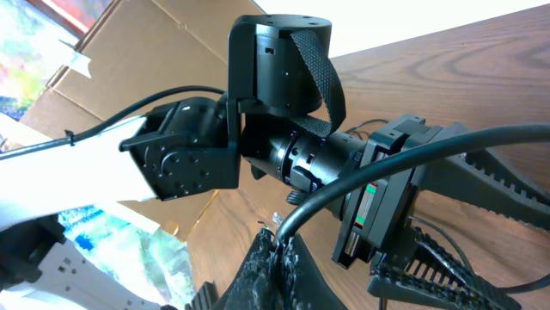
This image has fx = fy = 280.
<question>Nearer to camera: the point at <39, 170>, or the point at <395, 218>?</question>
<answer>Looks like the point at <395, 218>.</answer>
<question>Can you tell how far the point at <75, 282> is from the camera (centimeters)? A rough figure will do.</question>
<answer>Close to 33 cm.</answer>
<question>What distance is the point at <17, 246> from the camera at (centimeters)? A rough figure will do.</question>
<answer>29 cm or so.</answer>
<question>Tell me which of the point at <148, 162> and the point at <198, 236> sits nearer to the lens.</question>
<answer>Should be the point at <148, 162>.</answer>
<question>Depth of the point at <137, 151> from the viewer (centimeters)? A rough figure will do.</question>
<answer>I'd say 19 cm.</answer>
